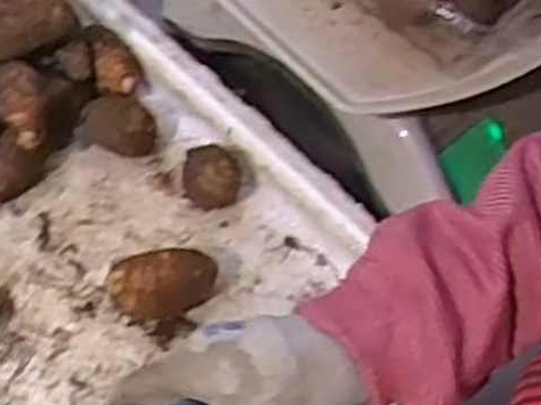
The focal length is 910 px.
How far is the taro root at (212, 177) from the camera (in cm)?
61.1
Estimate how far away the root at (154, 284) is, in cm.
57.1
